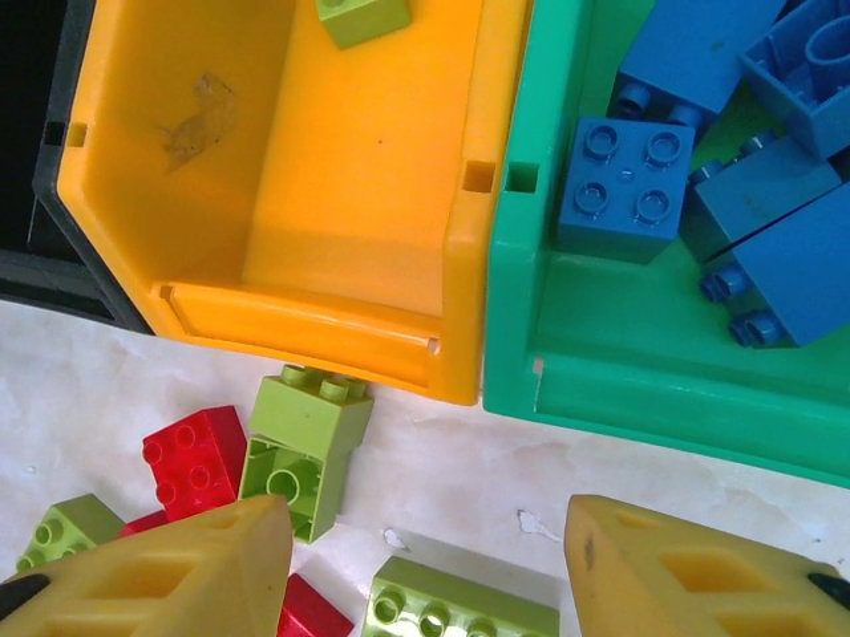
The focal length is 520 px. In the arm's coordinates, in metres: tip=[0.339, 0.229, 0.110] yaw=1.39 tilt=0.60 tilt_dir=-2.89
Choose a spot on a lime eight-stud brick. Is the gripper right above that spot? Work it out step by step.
Lime eight-stud brick: pixel (417, 600)
Going straight down, the gripper lands at: (502, 445)
Offset right in the image: about -0.027 m
Offset up in the image: about -0.050 m
Image right, in the arm's axes = (cos(yaw), sin(yaw)) = (cos(1.39), sin(1.39)) = (0.180, 0.984)
Image up, in the arm's axes = (-sin(yaw), cos(yaw)) = (-0.984, 0.180)
Move = offset right * image right + offset up * image up = -0.027 * (0.180, 0.984) + (-0.050) * (-0.984, 0.180) = (0.044, -0.036) m
Goal = tip + move = (0.339, 0.229) + (0.044, -0.036) = (0.383, 0.193) m
Length of the move = sqrt(0.044^2 + (-0.036)^2) = 0.057 m
Lined up (within 0.02 m)? 0.057 >= 0.02, so no
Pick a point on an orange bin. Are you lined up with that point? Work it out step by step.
Orange bin: pixel (282, 191)
Going straight down, the gripper lands at: (502, 445)
Offset right in the image: about -0.086 m
Offset up in the image: about 0.100 m
Image right, in the arm's axes = (cos(yaw), sin(yaw)) = (cos(1.39), sin(1.39)) = (0.180, 0.984)
Image up, in the arm's axes = (-sin(yaw), cos(yaw)) = (-0.984, 0.180)
Move = offset right * image right + offset up * image up = -0.086 * (0.180, 0.984) + 0.100 * (-0.984, 0.180) = (-0.114, -0.067) m
Goal = tip + move = (0.339, 0.229) + (-0.114, -0.067) = (0.225, 0.162) m
Length of the move = sqrt((-0.114)^2 + (-0.067)^2) = 0.132 m
Lined up (within 0.02 m)? 0.132 >= 0.02, so no
